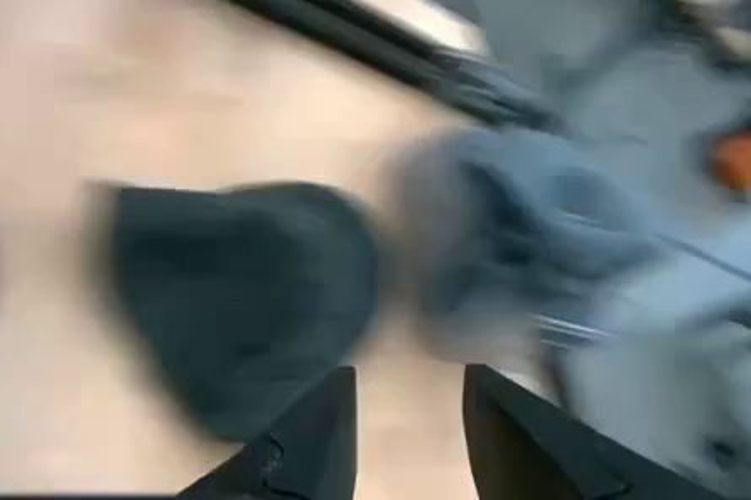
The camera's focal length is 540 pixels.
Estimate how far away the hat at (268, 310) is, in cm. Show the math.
Physical size ~ 16.1 cm
Edges: (128, 315), (375, 307)
Apparent size = sqrt((375 - 128)**2 + (315 - 307)**2) = 247 px
Depth = focal length * physical size / apparent size = 540 * 16.1 / 247 = 35.2 cm
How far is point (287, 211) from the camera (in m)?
0.357
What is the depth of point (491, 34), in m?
2.795
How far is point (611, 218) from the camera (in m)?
0.363
